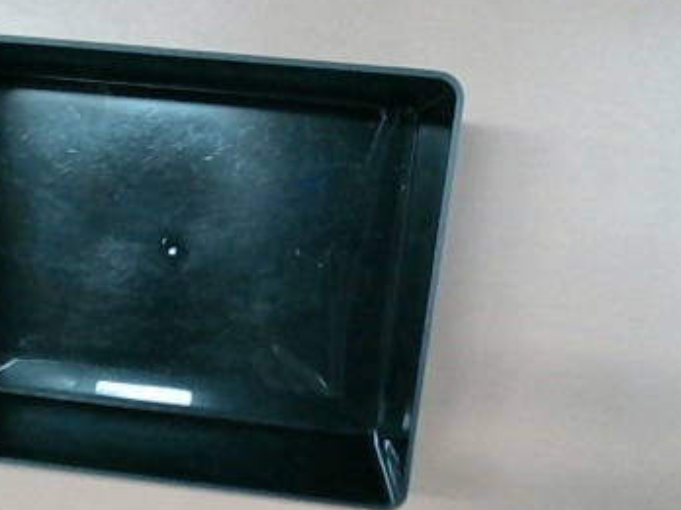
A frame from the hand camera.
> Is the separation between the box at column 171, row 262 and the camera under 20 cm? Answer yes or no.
no
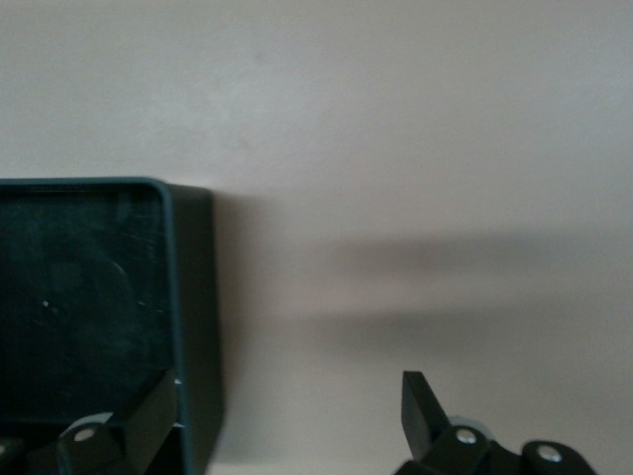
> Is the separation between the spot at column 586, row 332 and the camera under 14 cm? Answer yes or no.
no
